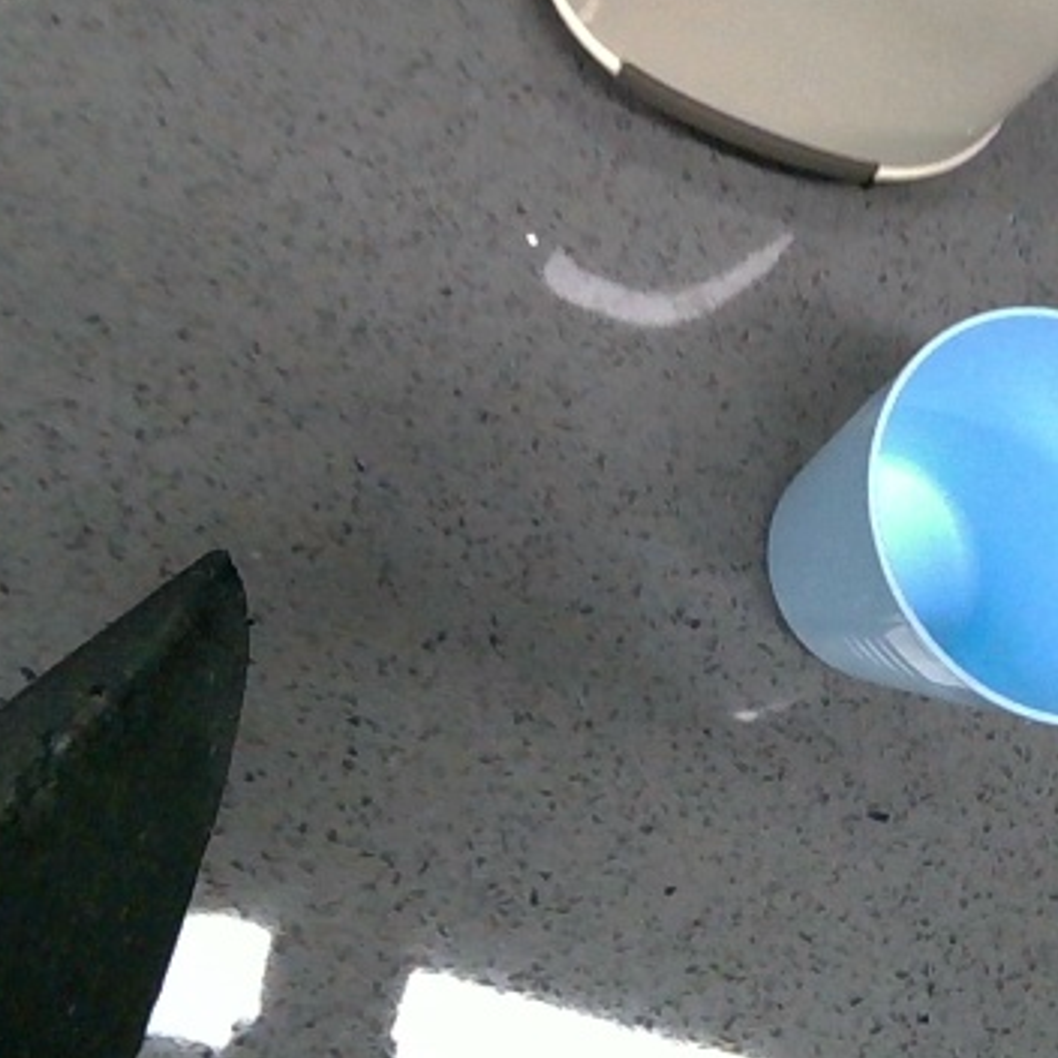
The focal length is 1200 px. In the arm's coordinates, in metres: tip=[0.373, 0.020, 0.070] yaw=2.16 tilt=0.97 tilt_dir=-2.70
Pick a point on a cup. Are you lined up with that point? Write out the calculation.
Cup: at (1011, 533)
Going straight down, the gripper lands at: (482, 815)
Gap right in the image ~ 0.118 m
Gap up in the image ~ 0.064 m
Image right, in the arm's axes = (cos(yaw), sin(yaw)) = (cos(2.16), sin(2.16)) = (-0.556, 0.831)
Image up, in the arm's axes = (-sin(yaw), cos(yaw)) = (-0.831, -0.556)
Move = gap right * image right + gap up * image up = 0.118 * (-0.556, 0.831) + 0.064 * (-0.831, -0.556) = (-0.119, 0.062) m
New position = tip + move = (0.373, 0.020) + (-0.119, 0.062) = (0.254, 0.082) m
Length of the move = sqrt((-0.119)**2 + 0.062**2) = 0.134 m
Lined up (within 0.02 m)? 0.134 >= 0.02, so no
